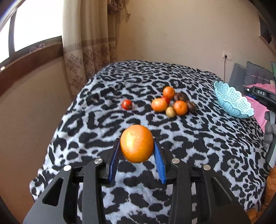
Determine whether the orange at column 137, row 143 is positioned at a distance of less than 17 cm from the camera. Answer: Yes.
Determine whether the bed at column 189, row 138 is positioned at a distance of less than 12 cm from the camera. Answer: No.
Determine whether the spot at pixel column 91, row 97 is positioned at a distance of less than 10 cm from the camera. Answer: No.
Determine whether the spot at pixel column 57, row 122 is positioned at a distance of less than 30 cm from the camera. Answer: No.
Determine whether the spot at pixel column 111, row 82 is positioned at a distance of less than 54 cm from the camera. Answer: Yes.
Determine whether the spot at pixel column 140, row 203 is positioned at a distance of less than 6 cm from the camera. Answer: No.
